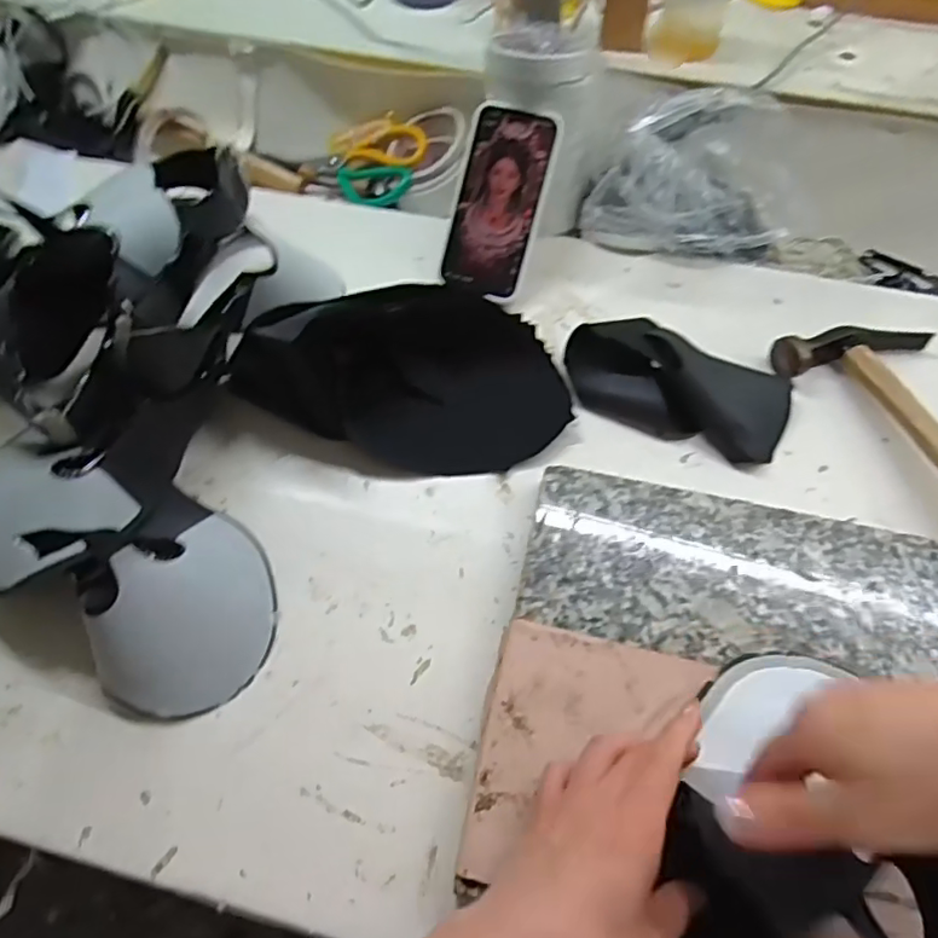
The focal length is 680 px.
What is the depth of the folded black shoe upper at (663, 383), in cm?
55.6
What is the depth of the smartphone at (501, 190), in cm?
61.6
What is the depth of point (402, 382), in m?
0.469
